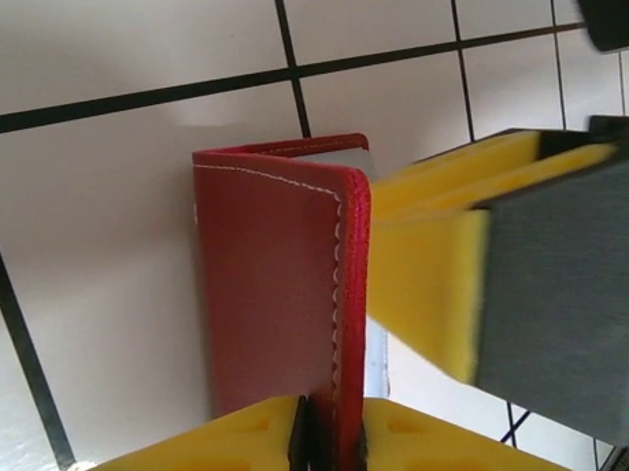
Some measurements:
What's the range from the camera to pixel column 177, row 240? Use a full sentence.
Answer: Pixel column 177, row 240 is at a depth of 0.152 meters.
In the actual world, pixel column 177, row 240 is how far from pixel column 343, row 412? Use a full sentence.
Answer: Pixel column 177, row 240 and pixel column 343, row 412 sit about 0.089 meters from each other.
Please tell me the depth of pixel column 95, row 54 as seen from the camera. Use a full sentence.
Answer: As far as I can tell, pixel column 95, row 54 is 0.134 meters from the camera.
Is pixel column 11, row 111 less than 0.063 meters out from the lens? Write 1 for yes and 0 for no.
Answer: 0
I'd like the distance from the camera to pixel column 362, row 23. Use a full sentence.
Answer: In this image, the depth of pixel column 362, row 23 is roughly 0.197 meters.
camera distance: pixel column 176, row 352 less than pixel column 343, row 412? Write 1 for yes and 0 for no.
Answer: 0
